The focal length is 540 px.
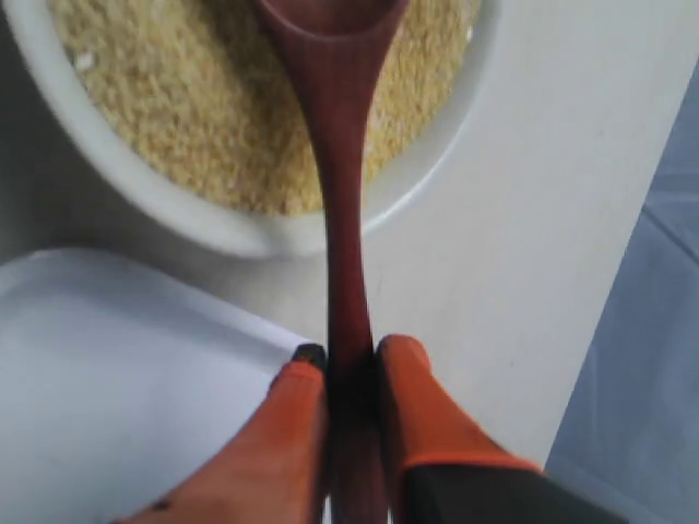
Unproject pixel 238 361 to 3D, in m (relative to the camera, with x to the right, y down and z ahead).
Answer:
(-0.039, 0.044, 0.194)

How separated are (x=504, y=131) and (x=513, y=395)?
6.51 inches

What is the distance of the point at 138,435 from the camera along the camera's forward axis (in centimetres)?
17.8

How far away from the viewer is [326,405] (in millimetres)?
102

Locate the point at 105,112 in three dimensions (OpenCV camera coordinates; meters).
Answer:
(-0.044, -0.023, 0.099)

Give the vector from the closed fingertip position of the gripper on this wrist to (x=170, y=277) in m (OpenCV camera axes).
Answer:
(-0.055, -0.022, 0.043)

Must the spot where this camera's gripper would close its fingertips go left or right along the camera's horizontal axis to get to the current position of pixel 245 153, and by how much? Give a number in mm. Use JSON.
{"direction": "left", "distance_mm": 25}

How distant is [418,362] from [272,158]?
0.186ft

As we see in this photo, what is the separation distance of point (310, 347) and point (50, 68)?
0.07 m

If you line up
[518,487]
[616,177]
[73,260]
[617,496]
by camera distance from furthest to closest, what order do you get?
[617,496]
[616,177]
[73,260]
[518,487]

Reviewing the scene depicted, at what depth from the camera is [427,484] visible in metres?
0.07

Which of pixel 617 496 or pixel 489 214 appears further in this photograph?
pixel 617 496

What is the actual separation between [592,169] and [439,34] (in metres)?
0.20

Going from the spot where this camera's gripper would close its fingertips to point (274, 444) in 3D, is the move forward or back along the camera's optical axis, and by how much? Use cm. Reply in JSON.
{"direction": "back", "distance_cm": 4.3}

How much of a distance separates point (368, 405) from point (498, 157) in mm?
180

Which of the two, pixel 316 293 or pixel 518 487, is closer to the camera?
pixel 518 487

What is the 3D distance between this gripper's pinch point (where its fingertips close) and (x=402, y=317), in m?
0.13

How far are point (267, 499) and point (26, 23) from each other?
0.08 metres

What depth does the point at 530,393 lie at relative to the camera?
340mm

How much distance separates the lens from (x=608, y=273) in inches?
14.24

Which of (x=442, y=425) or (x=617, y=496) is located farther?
(x=617, y=496)

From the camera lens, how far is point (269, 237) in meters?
0.13

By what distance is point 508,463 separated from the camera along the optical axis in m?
0.07

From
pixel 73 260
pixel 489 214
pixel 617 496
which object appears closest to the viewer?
pixel 73 260

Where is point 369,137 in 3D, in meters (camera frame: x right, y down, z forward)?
(0.006, -0.028, 0.149)

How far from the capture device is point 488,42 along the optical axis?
0.16m

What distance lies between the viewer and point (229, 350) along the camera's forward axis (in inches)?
7.46
